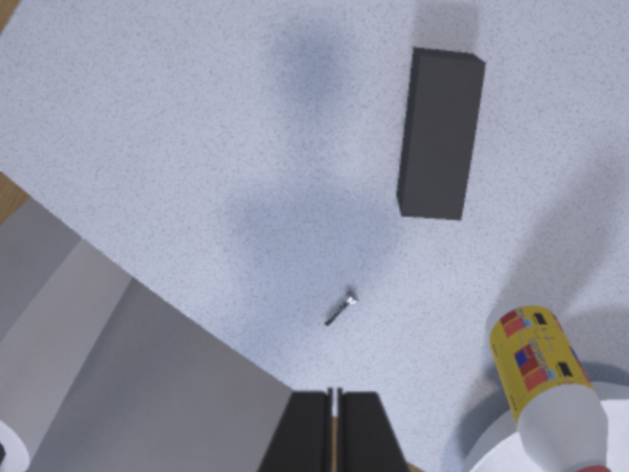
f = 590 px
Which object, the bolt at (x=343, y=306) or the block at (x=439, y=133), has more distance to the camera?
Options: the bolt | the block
the bolt
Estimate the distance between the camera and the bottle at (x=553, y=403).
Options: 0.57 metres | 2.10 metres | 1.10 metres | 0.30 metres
0.30 metres
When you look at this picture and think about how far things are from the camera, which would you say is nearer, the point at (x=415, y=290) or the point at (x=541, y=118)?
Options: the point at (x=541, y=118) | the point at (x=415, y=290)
the point at (x=541, y=118)
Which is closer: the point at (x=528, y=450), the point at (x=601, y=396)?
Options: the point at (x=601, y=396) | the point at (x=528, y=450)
the point at (x=528, y=450)
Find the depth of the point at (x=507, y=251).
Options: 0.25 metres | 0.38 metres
0.38 metres
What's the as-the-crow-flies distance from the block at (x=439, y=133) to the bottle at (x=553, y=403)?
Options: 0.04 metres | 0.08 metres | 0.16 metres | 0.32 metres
0.16 metres
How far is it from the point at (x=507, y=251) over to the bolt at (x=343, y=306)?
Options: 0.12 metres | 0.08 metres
0.12 metres
